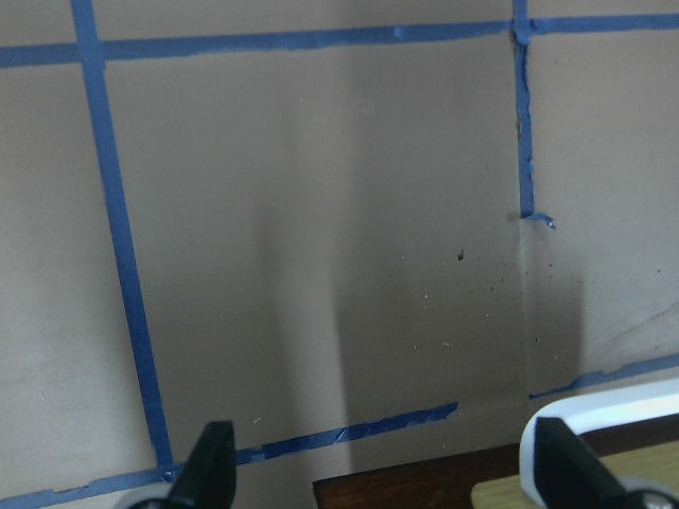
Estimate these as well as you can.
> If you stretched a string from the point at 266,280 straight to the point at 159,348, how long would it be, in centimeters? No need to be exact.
7
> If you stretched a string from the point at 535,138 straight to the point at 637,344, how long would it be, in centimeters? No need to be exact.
17
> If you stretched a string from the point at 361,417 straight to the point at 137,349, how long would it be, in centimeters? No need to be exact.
14
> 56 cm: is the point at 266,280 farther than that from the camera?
no
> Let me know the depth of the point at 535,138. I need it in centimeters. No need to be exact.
31
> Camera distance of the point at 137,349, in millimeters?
276
